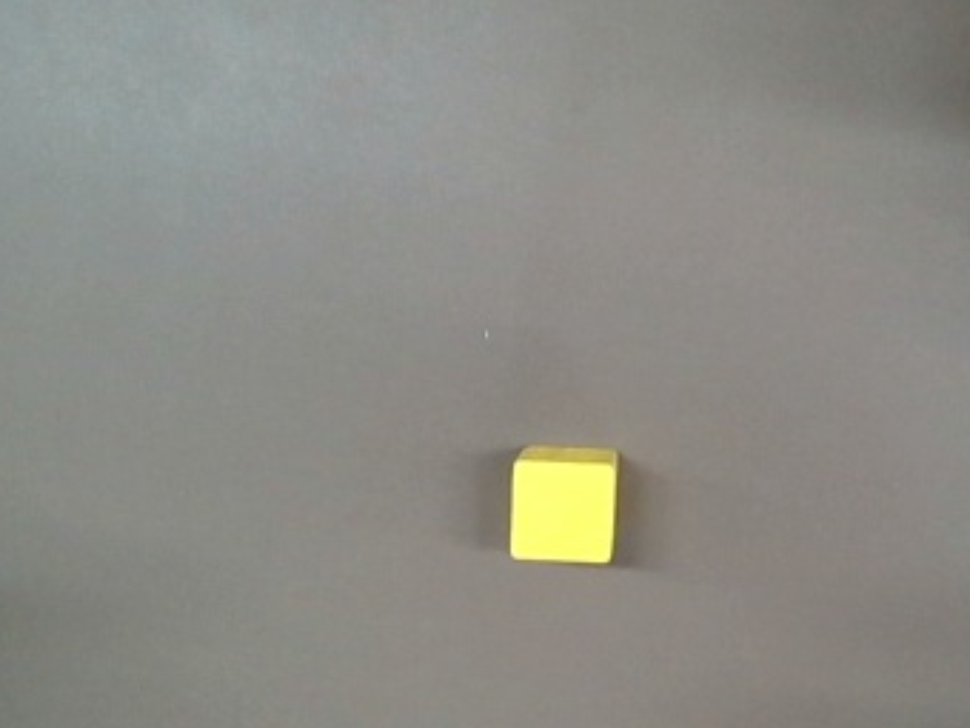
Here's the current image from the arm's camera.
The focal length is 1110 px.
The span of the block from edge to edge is 54 millimeters.
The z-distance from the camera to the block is 538 millimeters.
